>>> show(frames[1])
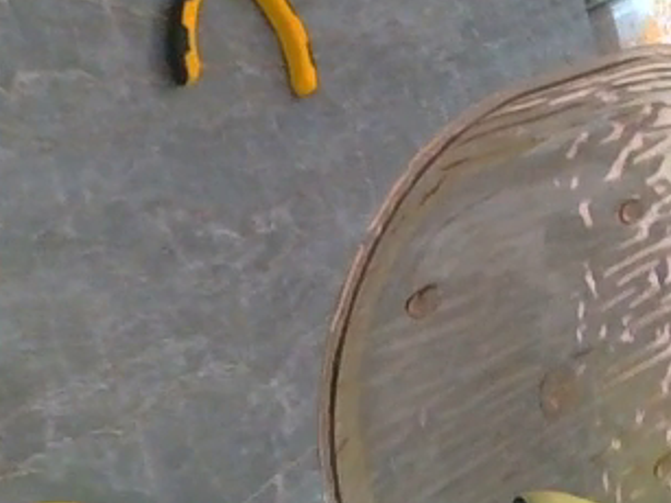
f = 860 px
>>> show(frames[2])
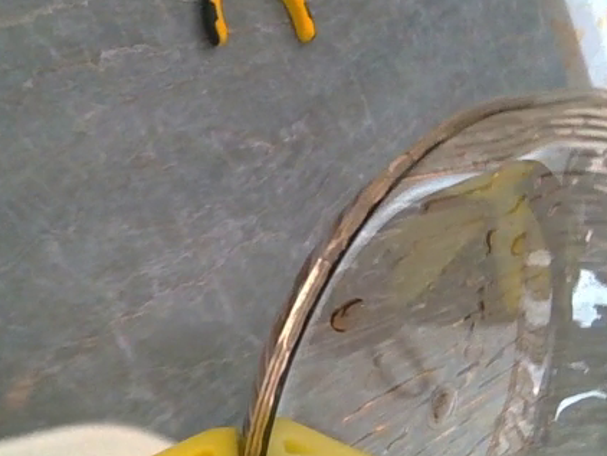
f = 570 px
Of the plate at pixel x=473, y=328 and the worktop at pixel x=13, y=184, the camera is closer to the plate.
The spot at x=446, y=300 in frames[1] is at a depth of 6.5 in.
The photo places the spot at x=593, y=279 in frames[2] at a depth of 6.2 in.
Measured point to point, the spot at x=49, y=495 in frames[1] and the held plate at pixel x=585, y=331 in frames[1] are 9.2 in apart.
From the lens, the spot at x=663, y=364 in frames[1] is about 8.1 in away.
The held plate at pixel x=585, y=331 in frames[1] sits 7.5 in from the camera.
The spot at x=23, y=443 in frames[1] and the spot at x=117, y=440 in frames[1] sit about 1.6 in from each other.
